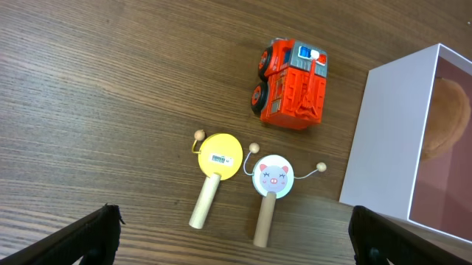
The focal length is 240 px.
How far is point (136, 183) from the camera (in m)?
0.242
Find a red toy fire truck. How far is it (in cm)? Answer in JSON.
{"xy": [287, 99], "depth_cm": 22.4}
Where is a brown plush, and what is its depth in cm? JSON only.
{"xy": [450, 107], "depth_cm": 26.7}
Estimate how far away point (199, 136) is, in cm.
25.5
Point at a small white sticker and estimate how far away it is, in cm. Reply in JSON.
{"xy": [218, 158], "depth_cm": 25.1}
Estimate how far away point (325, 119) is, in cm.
31.3
